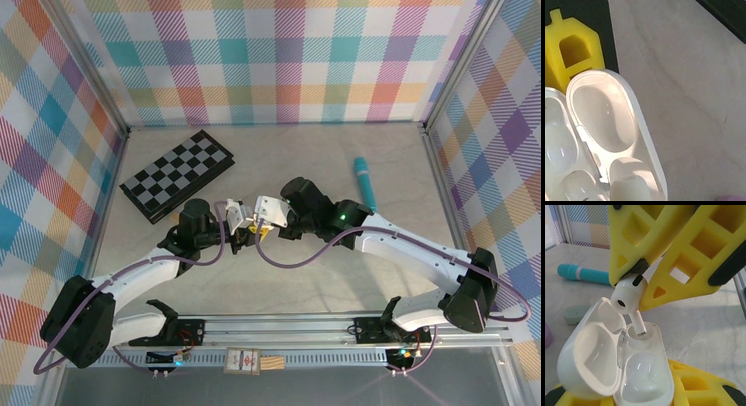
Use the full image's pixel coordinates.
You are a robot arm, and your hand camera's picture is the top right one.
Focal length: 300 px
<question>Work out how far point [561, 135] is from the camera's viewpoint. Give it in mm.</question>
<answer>103 mm.</answer>
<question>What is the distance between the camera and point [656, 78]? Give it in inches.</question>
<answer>14.6 in.</answer>
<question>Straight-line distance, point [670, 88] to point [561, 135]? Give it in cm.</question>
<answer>28.0 cm.</answer>
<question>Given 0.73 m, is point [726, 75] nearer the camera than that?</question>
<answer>Yes.</answer>
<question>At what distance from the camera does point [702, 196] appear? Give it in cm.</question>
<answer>35.5 cm.</answer>
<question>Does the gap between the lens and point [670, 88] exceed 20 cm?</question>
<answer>Yes.</answer>
